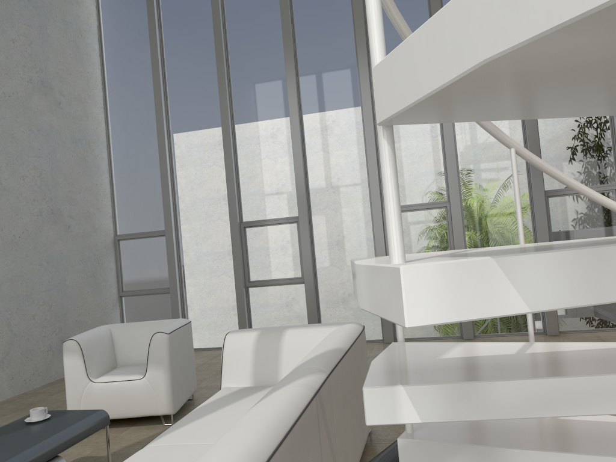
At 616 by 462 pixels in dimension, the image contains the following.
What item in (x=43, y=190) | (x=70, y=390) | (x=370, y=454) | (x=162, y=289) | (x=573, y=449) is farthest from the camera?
(x=162, y=289)

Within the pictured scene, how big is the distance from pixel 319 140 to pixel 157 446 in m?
4.83

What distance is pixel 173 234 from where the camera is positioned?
7022mm

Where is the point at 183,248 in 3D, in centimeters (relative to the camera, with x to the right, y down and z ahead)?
(-166, 24, 710)

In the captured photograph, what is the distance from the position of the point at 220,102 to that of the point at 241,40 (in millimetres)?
873

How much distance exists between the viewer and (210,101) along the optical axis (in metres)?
7.03

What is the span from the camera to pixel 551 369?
0.84 meters

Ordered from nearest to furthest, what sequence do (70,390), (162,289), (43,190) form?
(70,390)
(43,190)
(162,289)

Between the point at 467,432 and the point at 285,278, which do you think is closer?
the point at 467,432

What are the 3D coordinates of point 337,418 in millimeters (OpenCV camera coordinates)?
(127, 819, 2324)

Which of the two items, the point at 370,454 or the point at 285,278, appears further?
the point at 285,278

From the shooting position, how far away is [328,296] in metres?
6.65

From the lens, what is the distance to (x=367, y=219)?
6548 millimetres

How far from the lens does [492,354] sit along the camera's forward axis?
3.19ft

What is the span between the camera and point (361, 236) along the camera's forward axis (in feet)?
21.5

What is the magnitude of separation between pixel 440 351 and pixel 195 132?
647cm

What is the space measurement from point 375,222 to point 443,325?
1.46m

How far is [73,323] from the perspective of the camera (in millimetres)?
6307

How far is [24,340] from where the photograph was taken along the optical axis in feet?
18.2

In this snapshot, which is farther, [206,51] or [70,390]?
[206,51]

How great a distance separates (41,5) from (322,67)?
3397 millimetres

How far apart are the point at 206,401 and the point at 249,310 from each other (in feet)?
12.3

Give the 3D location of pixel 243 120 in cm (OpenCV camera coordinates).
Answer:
(-84, -144, 692)
